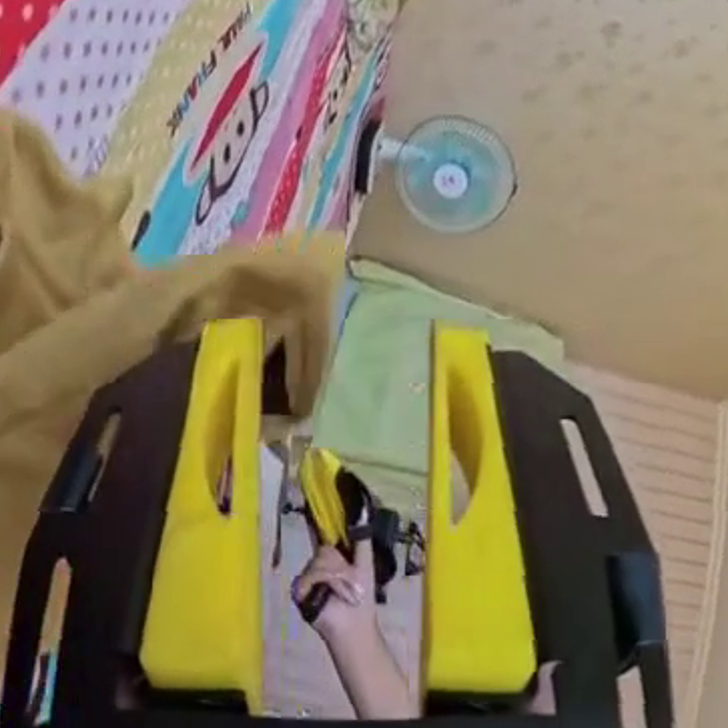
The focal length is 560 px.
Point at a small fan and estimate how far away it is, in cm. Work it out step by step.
Pixel: (456, 175)
Endpoints: (429, 121), (476, 229)
Size in the image = √((476 − 429)² + (229 − 121)²) = 118 px
True size ≈ 31.6 cm
Distance from the camera = focal length × true size ÷ size in the image = 560 × 31.6 ÷ 118 = 150.0 cm
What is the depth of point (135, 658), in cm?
6.2
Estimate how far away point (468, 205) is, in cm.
145.9
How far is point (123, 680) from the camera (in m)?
0.059
